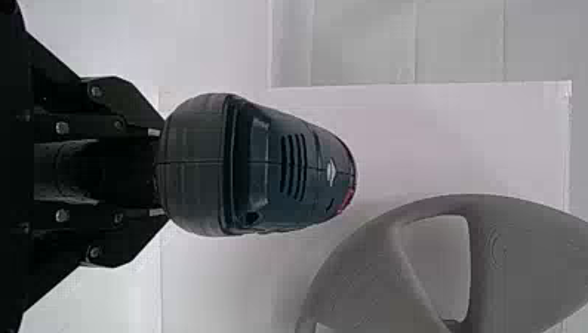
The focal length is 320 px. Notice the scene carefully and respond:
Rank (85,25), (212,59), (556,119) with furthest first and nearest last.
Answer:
1. (212,59)
2. (556,119)
3. (85,25)

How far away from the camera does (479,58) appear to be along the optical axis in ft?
2.757

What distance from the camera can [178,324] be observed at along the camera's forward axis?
1.110ft

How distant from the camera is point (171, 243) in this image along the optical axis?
0.339 metres

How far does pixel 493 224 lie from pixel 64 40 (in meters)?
0.332

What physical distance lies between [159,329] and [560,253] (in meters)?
0.371

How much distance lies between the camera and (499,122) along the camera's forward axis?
297 millimetres

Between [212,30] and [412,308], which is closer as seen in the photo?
[412,308]

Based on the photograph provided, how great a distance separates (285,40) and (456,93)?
68.5cm

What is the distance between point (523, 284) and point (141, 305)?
13.00 inches

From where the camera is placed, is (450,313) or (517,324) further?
(450,313)

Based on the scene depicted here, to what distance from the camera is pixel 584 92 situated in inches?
31.97

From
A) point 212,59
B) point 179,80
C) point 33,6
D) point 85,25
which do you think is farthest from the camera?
point 212,59

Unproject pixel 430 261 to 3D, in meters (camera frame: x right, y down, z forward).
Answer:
(0.132, 0.092, 0.306)

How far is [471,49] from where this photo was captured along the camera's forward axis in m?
0.843

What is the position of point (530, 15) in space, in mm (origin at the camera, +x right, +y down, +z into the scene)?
(623, -397, 826)

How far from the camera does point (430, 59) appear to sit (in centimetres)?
85.5

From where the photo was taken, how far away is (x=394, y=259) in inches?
9.40

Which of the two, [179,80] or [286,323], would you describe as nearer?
[286,323]

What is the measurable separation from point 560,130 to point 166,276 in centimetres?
41.4

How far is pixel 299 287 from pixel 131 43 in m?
0.287

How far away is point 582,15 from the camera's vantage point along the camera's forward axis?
0.813 metres

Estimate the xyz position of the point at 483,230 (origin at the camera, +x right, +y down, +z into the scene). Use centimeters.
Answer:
(13.4, 4.5, 22.2)
